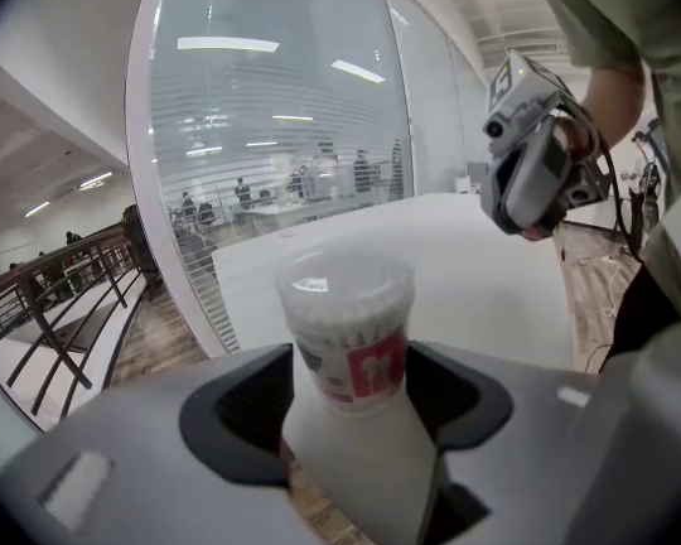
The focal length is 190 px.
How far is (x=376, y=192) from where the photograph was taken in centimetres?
77.8

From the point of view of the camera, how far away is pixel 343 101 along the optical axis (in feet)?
1.79

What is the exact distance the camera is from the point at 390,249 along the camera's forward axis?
29.7 cm

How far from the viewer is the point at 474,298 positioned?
0.16 meters

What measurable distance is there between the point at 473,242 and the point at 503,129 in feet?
0.61

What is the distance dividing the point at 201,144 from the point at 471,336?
2.045 feet

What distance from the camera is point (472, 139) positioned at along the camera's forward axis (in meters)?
1.30

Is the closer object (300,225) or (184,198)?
(184,198)

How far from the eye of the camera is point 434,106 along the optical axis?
0.90 metres

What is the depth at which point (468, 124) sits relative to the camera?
1.27m

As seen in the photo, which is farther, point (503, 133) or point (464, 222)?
point (464, 222)

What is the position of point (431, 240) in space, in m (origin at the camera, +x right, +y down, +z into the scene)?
(0.161, -0.055, 0.312)

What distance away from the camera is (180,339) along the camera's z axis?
1245 mm

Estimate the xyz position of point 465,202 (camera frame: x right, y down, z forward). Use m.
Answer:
(0.509, -0.276, 0.651)

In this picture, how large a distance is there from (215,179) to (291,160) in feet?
0.77

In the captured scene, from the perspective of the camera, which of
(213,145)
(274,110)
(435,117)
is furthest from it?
(435,117)

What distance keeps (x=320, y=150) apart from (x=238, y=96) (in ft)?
1.00
